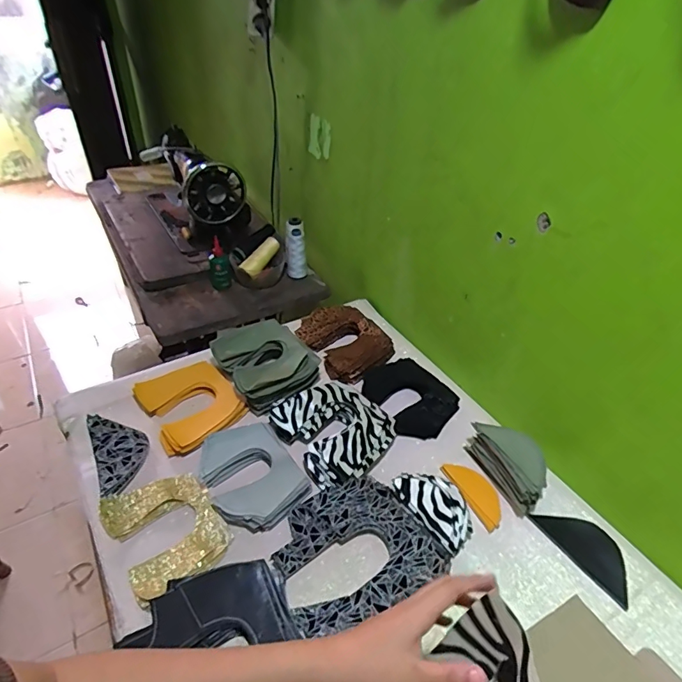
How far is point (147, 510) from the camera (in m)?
0.594
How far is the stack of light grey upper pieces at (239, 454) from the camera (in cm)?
65.8
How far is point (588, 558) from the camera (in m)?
0.612
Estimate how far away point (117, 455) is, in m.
0.682
